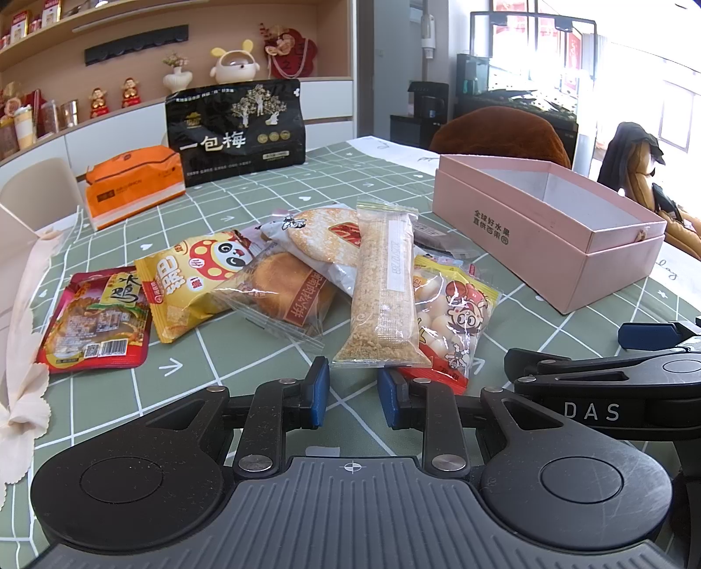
Query: I'd like to know the distance between the empty pink box located at (x=547, y=231) and the orange pack located at (x=132, y=187).
A) 74.7 centimetres
B) 50.6 centimetres
Result: B)
Query: Roughly how far is the yellow panda packet located at (x=196, y=275) from the point at (x=423, y=168) in the actual scene?
A) 27.2 centimetres
B) 74.4 centimetres
C) 45.0 centimetres
Result: C)
Query: Of the two, the tall black bag located at (x=236, y=131) and the empty pink box located at (x=547, y=231), which is closest to the camera?
A) the tall black bag
B) the empty pink box
Result: B)
Query: From where this photo was taken, how far away is the wrapped bun located at (x=280, y=289)?
A) 91.8 centimetres
B) 193.4 centimetres
C) 43.5 centimetres
D) 20.6 centimetres
Result: D)
Query: depth check: the cartoon child located at (x=451, y=310) beyond the orange pack located at (x=132, y=187)?
A) Yes
B) No
Result: B)
Query: Need the farther of the yellow panda packet located at (x=196, y=275) and the long crumbly bar located at (x=383, y=284) from the camera.
A) the yellow panda packet
B) the long crumbly bar
Result: A)
Query: Please report the distance between the lens and the red packet located at (x=97, y=319).
A) 5.1 centimetres
B) 19.0 centimetres
C) 9.8 centimetres
Result: B)
